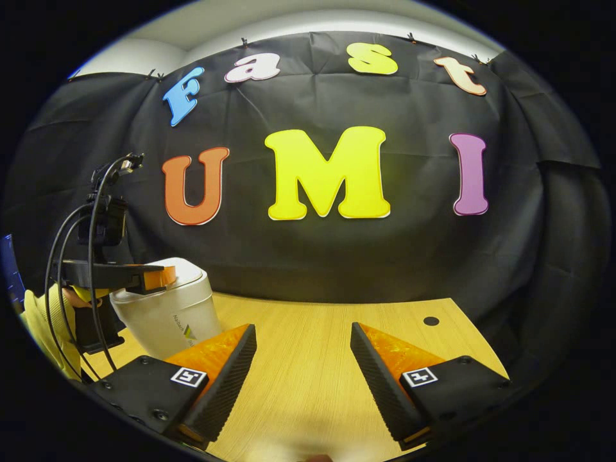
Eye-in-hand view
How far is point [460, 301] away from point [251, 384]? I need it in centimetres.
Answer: 83.6
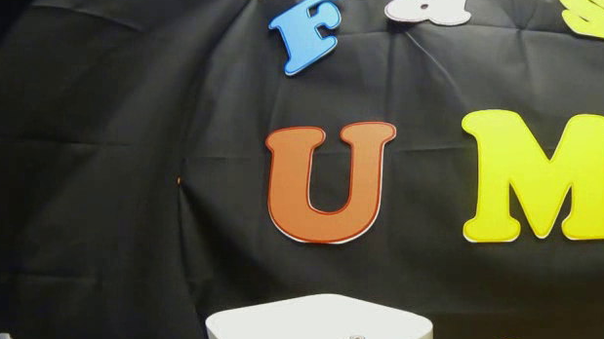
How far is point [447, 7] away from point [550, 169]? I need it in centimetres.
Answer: 36.8
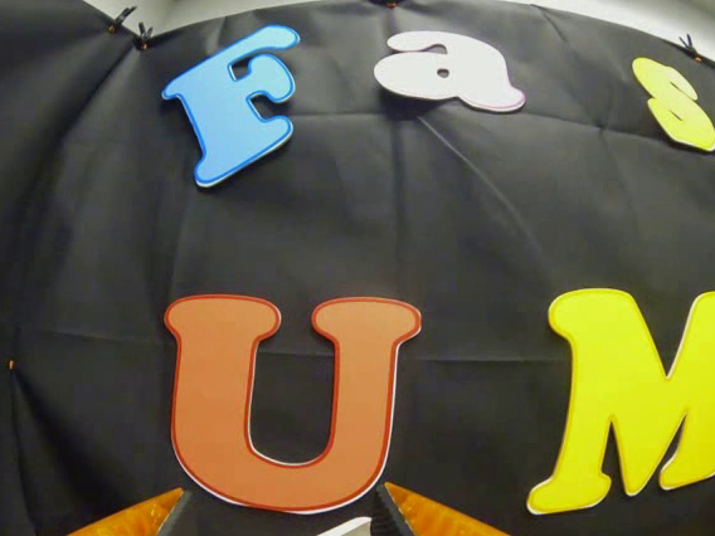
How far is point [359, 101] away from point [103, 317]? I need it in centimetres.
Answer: 50.4
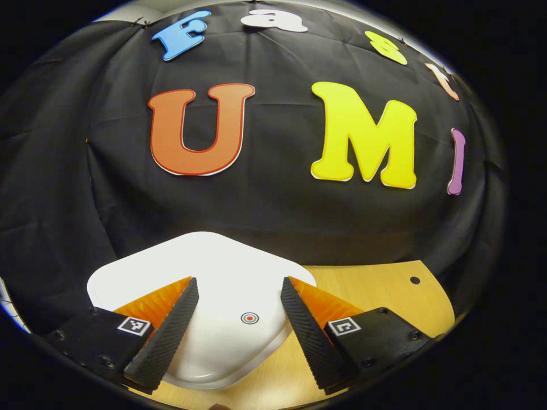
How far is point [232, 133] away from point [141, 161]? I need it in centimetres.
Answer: 26.2
